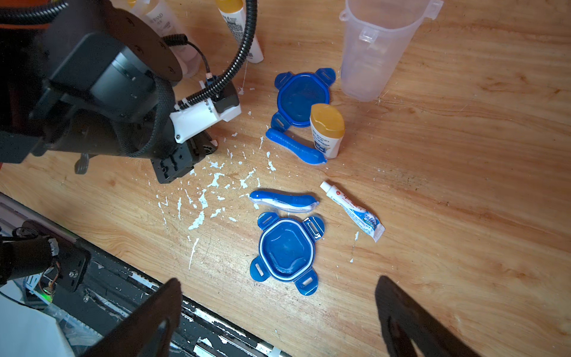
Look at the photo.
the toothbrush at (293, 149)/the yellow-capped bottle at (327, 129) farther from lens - The toothbrush
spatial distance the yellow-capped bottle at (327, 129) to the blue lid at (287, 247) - 182 millimeters
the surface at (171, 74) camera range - 167 millimeters
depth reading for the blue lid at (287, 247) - 306 millimeters
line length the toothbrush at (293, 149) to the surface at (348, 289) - 204 millimeters
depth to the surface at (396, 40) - 190 millimeters
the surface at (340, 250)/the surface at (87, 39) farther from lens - The surface at (340, 250)
